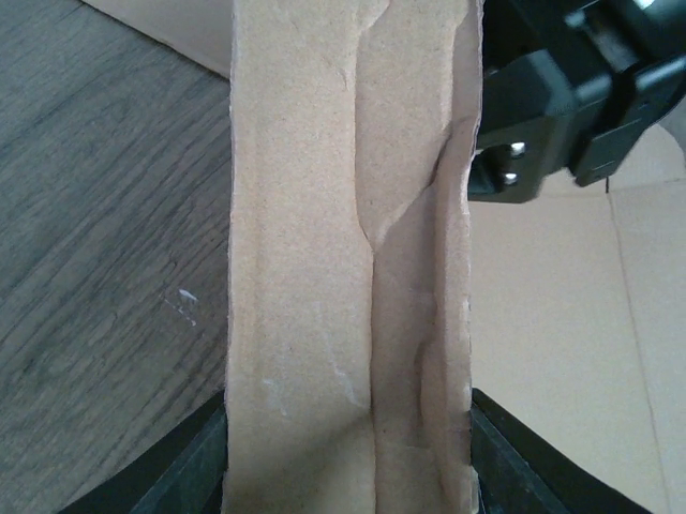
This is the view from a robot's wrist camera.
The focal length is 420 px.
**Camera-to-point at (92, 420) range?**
It's about 24 centimeters away.

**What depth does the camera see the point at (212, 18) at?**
Depth: 28 centimeters.

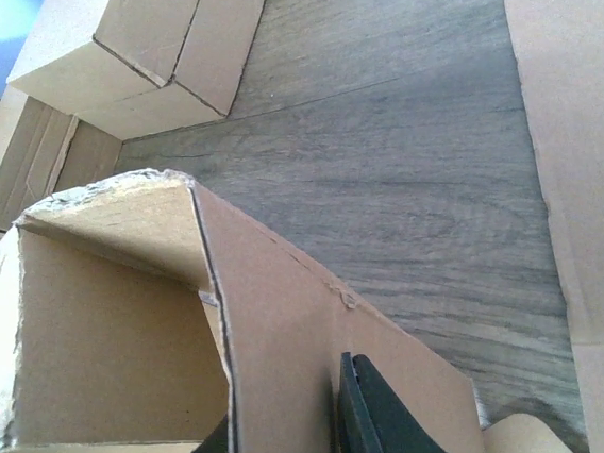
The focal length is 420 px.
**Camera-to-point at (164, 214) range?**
It's about 10 centimeters away.

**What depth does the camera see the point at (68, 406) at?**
Depth: 9 centimeters.

